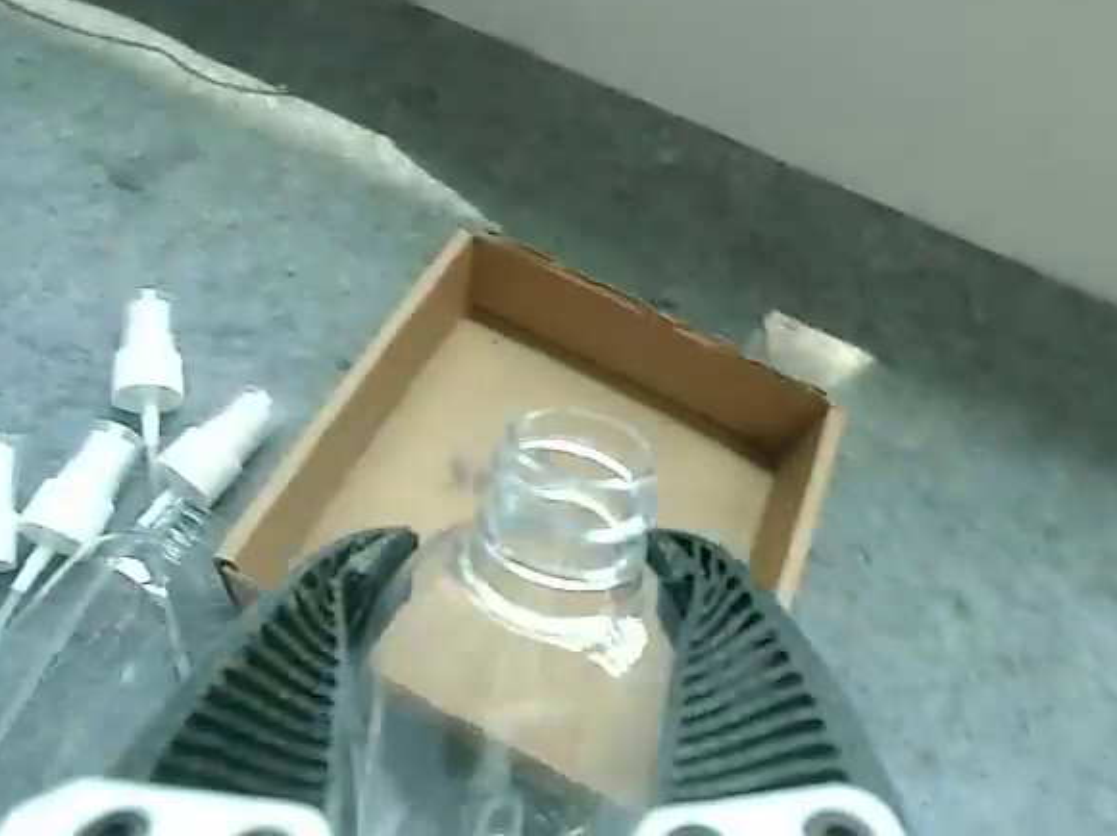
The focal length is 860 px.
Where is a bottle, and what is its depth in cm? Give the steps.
Pixel: (516, 683)
Edges: (372, 622), (658, 622)
Span in pixels = 658 - 372 = 286 px
True span ≈ 3.5 cm
Distance = focal length × true span / span in pixels = 860 × 3.5 / 286 = 10.5 cm
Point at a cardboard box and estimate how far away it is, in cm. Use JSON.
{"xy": [498, 335], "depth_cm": 34.8}
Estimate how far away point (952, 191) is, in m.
0.41
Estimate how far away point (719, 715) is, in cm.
8.7
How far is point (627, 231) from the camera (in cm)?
39.2
